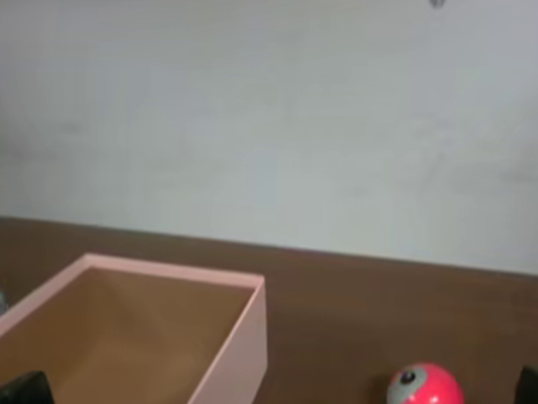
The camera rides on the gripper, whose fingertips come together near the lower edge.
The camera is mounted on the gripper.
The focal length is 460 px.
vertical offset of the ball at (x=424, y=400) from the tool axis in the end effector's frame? Down 7 in
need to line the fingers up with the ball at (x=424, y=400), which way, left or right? Right
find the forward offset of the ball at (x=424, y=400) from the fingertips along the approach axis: 7 in
